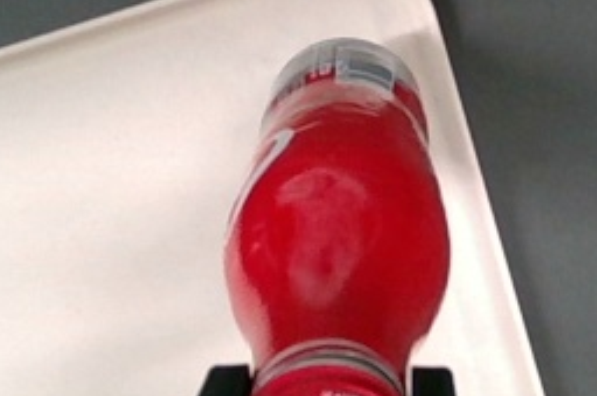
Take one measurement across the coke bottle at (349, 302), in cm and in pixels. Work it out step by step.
Actual size ≈ 4.3 cm
Opposite edges: (232, 302), (441, 302)
Size in the image = 441 - 232 = 209 px
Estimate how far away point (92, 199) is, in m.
0.356
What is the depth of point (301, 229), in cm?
17.7
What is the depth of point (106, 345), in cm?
36.4
